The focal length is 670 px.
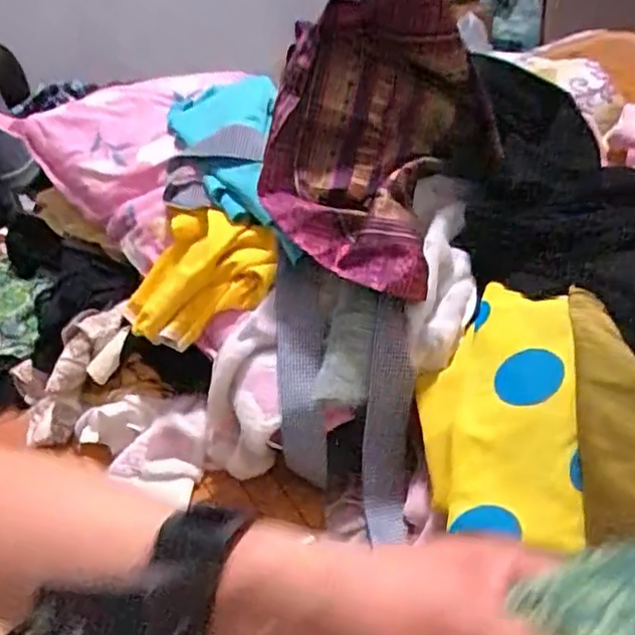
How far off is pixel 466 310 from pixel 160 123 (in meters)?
0.461

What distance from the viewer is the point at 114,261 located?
914mm

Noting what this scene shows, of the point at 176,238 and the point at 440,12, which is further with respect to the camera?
the point at 176,238

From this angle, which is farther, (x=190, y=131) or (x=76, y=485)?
(x=190, y=131)

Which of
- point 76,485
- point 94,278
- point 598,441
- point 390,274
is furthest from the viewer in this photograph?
point 94,278

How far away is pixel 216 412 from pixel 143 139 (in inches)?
14.88

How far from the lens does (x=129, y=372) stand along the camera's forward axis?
798 millimetres

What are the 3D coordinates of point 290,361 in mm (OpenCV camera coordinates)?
(-26, 43, 661)

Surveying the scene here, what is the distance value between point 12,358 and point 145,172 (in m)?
0.300

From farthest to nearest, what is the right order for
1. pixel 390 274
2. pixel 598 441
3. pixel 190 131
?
1. pixel 190 131
2. pixel 390 274
3. pixel 598 441

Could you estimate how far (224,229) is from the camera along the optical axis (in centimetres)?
74.0

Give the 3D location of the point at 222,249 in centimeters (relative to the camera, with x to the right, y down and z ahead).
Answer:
(-10.1, -7.2, 72.9)

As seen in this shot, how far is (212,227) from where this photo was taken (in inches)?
29.37

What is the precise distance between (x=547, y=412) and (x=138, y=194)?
547 mm

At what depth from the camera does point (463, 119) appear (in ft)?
2.394

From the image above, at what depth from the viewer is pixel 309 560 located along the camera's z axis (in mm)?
242

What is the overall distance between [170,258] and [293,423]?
0.253 m

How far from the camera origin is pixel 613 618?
0.606 ft

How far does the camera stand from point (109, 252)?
36.13 inches

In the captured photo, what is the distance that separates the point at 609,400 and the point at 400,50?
42.4cm

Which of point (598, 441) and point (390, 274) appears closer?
point (598, 441)

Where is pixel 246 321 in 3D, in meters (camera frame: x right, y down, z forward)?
(-0.071, 0.004, 0.684)

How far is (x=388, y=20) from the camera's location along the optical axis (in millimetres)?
715
